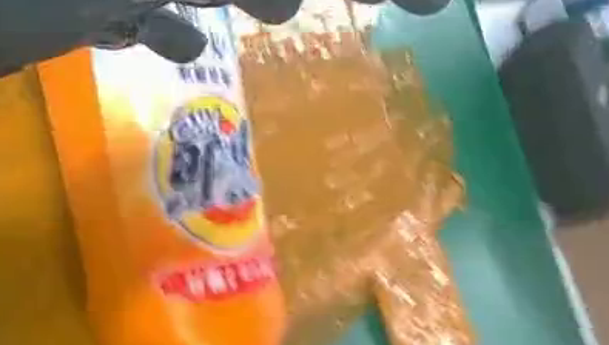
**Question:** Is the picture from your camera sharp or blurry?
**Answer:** The picture is blurry, so the printed text is hard to read.

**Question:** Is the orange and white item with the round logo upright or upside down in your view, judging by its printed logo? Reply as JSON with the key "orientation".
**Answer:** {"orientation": "upright"}

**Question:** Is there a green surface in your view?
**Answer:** Yes, a green surface is visible.

**Question:** Check whether the distance from the camera to the orange bottle near column 179, row 257 is below 15 cm.
**Answer:** no

